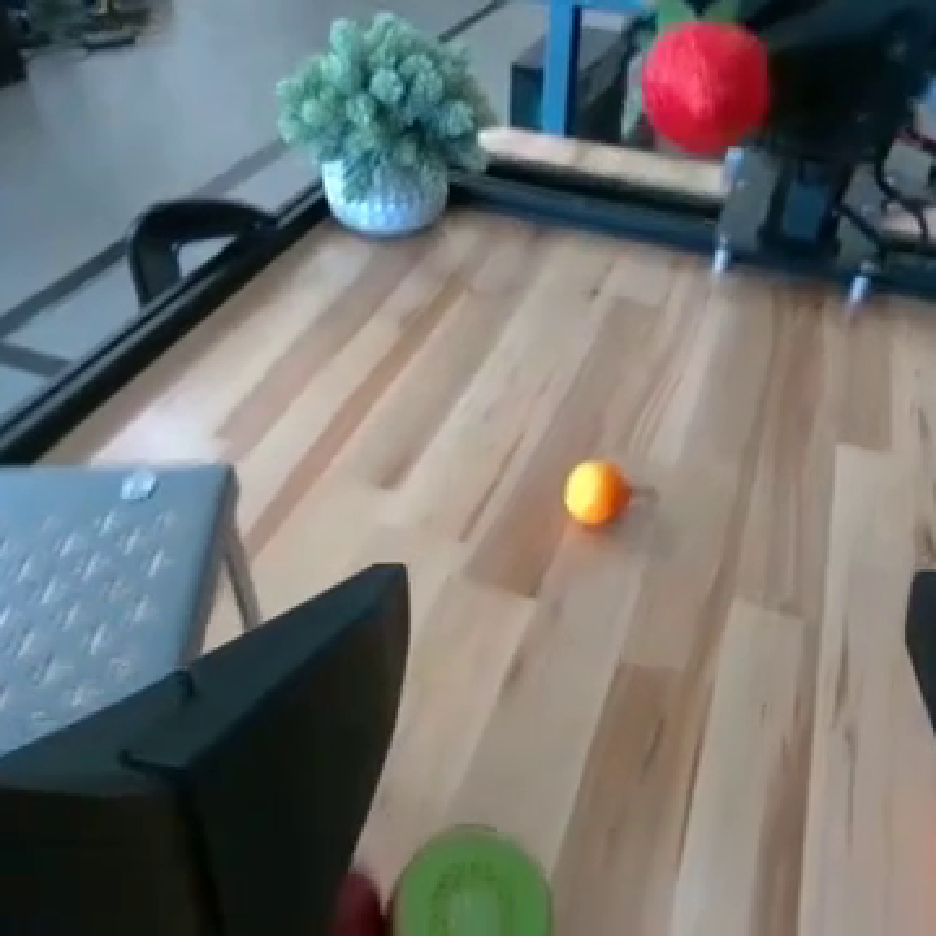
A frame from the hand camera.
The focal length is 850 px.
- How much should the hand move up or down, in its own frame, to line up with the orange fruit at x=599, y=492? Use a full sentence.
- In the end effector's frame, the vertical correction needed to align with the orange fruit at x=599, y=492 is 0.10 m down.
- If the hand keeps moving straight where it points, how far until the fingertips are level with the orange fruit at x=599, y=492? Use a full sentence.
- Depth-wise, along the approach, the orange fruit at x=599, y=492 lies in front of the fingers by 0.30 m.
